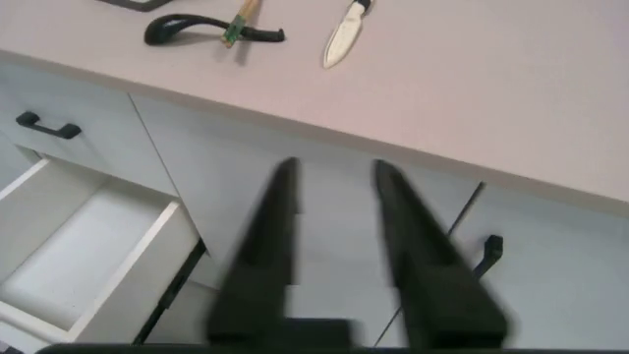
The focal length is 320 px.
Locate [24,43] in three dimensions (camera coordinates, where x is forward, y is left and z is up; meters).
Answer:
(0.378, 0.338, 0.153)

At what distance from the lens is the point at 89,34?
40.3 cm

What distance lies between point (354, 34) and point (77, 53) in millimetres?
337

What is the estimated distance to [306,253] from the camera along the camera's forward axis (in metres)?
0.539

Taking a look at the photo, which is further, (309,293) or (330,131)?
(309,293)

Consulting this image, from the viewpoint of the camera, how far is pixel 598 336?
1.362 feet

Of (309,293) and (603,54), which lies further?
(309,293)

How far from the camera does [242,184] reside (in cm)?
43.7

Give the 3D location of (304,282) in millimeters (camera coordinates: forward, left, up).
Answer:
(648, 17, -218)

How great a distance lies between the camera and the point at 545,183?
0.904 feet

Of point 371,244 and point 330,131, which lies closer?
point 330,131

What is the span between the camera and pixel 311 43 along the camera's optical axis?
426 millimetres

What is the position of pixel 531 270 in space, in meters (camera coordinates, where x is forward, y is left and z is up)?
(0.364, -0.249, -0.110)

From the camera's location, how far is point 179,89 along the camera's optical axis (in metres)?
0.331

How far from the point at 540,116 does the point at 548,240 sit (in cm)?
12.5

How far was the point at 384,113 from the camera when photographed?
0.328 meters

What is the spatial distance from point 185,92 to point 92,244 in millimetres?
515

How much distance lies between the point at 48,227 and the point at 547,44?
0.915 metres

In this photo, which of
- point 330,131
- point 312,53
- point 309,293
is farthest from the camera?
point 309,293

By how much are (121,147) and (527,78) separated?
21.20 inches

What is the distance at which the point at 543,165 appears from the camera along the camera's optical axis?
28.5cm

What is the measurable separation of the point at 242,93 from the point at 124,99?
154 millimetres

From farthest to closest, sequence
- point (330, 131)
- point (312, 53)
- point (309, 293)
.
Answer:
point (309, 293), point (312, 53), point (330, 131)
